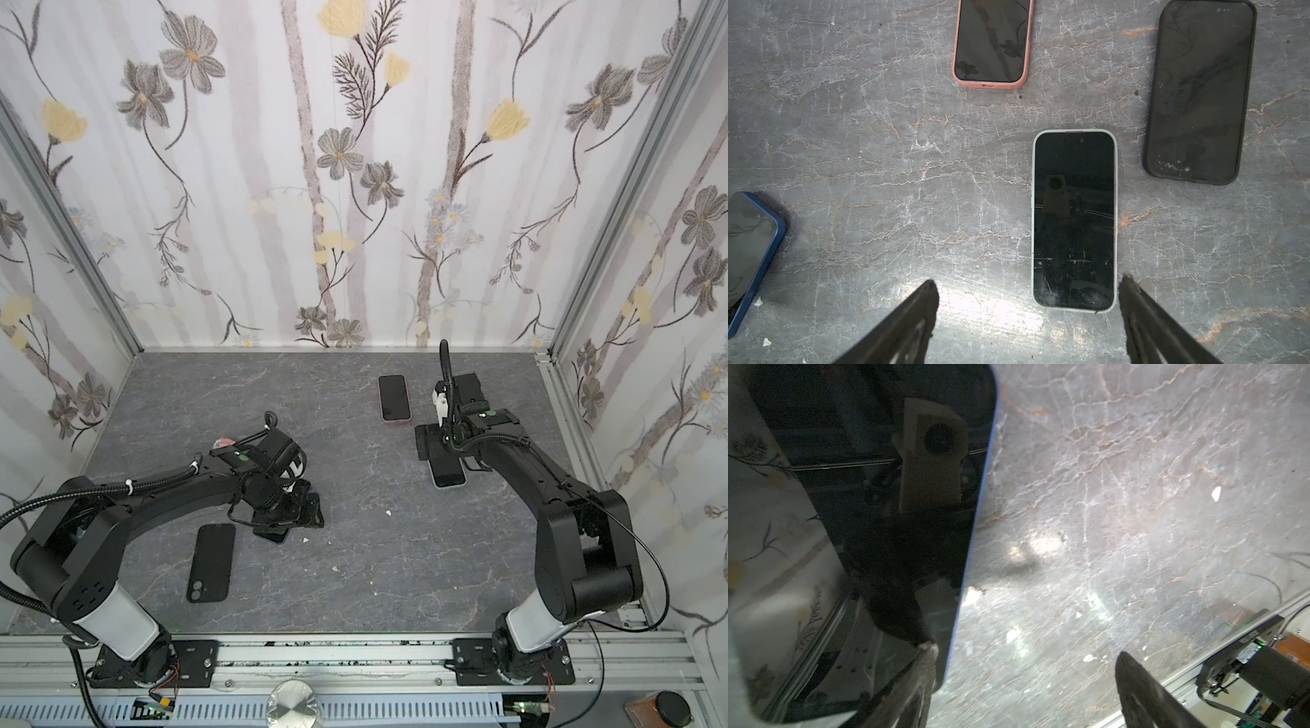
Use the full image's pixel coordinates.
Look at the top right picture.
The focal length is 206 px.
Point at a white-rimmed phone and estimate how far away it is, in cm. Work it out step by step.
Location: (1074, 220)
Edges: (1031, 220), (1116, 220)
Apparent size = 1116 - 1031 = 85 px
Real size ~ 7.4 cm
Distance from the camera = focal length * real size / apparent size = 206 * 7.4 / 85 = 17.9 cm
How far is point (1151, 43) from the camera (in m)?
0.19
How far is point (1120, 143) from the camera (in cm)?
19.3
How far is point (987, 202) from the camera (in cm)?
20.3
